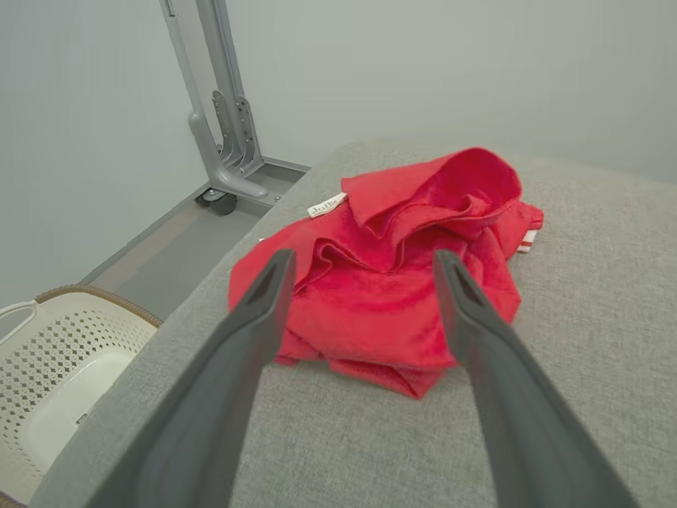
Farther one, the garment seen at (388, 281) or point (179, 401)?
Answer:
The garment seen at (388, 281)
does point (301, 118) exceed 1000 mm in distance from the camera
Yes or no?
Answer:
No
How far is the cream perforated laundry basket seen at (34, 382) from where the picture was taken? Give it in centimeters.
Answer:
49.9 cm
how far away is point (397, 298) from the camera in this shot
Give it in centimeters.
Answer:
16.6 cm
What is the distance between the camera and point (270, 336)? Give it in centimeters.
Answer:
8.7 cm
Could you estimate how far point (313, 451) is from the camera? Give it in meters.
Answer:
0.162 m
